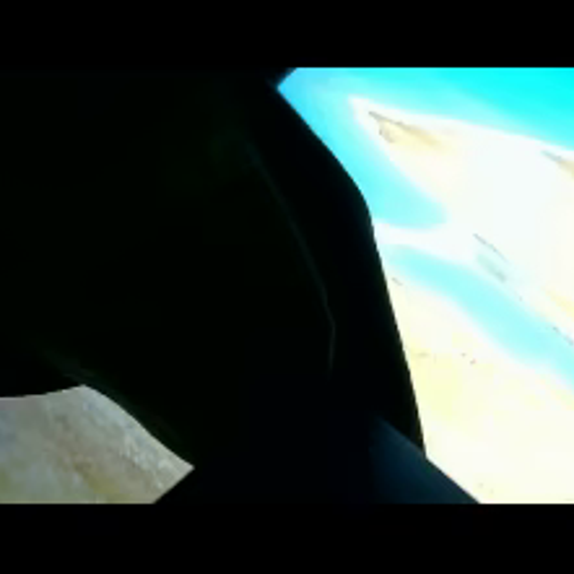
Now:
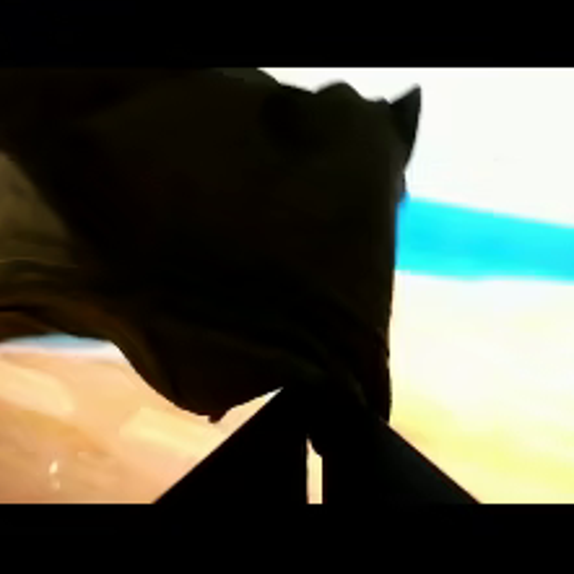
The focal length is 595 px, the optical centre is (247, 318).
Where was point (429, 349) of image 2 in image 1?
out of view
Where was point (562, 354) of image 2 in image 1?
out of view
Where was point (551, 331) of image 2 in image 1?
out of view
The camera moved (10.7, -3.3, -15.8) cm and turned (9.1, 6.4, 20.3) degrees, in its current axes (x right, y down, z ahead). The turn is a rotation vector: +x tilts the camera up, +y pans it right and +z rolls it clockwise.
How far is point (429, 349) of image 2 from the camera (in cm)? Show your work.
Match in image 1: out of view, so can't triangulate
Depth by eye ≈ 33.3 cm
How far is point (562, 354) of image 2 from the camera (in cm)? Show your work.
Match in image 1: out of view, so can't triangulate
Depth by eye ≈ 31.7 cm
